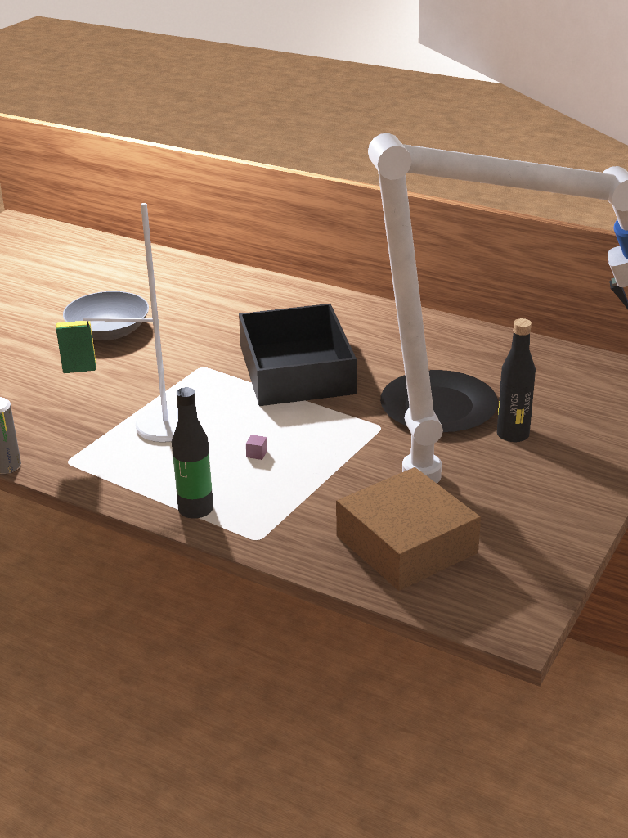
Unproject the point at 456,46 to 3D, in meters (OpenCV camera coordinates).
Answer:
(0.805, -2.101, 6.813)

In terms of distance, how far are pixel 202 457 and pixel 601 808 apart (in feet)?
3.897

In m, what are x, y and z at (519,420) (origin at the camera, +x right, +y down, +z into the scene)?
(0.371, 0.002, 2.179)

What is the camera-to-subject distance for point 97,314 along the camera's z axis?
2.627 metres

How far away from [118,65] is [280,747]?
5.173 m

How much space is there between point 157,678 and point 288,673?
1.004 feet

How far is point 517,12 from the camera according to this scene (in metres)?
6.216

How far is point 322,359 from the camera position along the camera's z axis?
8.079ft

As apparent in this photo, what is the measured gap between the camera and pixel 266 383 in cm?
229.9

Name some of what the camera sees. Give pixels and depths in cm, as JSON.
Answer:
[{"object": "sponge", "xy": [76, 346], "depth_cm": 214.8}, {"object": "bottle", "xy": [517, 386], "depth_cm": 214.1}]

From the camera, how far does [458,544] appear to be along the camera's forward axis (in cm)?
189.9

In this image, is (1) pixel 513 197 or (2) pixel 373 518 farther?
(1) pixel 513 197

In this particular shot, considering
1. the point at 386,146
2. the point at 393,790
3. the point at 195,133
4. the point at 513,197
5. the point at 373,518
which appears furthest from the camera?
the point at 195,133

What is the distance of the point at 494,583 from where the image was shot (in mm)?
1877

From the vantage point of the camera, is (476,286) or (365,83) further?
(365,83)

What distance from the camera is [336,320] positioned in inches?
96.14

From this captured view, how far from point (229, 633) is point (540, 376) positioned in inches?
41.34

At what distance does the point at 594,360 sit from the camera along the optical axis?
2.446 m
